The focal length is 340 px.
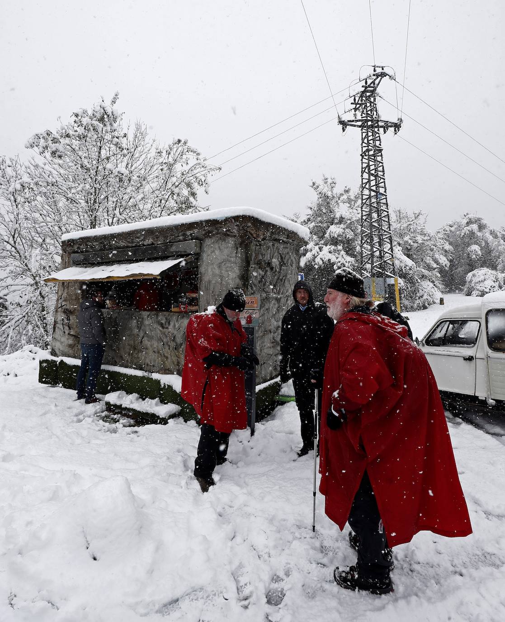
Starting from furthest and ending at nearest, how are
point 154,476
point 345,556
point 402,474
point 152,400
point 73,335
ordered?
point 73,335, point 152,400, point 154,476, point 345,556, point 402,474

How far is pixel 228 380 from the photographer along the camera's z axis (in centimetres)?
325

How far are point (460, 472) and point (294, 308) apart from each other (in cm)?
249

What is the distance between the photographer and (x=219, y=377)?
3.22m

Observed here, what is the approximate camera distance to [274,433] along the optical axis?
14.8 feet

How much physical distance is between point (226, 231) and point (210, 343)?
250 cm

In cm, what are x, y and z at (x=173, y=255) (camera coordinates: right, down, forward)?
(-131, -92, 559)

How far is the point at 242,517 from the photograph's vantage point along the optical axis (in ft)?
9.12

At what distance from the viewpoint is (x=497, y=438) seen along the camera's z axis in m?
4.45

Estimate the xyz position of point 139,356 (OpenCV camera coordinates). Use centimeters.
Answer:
(-200, 80, 600)

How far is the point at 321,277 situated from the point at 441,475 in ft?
80.8

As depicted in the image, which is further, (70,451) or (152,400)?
(152,400)

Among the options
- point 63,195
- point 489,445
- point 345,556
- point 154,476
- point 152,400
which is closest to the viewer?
point 345,556

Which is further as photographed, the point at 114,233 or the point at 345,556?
the point at 114,233

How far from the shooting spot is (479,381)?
5184 mm

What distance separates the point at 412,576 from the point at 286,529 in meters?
0.91

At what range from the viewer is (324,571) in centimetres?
228

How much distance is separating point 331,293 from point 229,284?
2.88m

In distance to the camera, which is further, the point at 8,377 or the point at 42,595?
the point at 8,377

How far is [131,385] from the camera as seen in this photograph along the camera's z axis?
19.5 feet

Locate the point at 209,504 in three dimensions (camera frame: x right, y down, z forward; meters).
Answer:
(-0.37, 1.66, 2.89)

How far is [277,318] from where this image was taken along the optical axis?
5.95 meters

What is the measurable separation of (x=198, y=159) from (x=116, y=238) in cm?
970
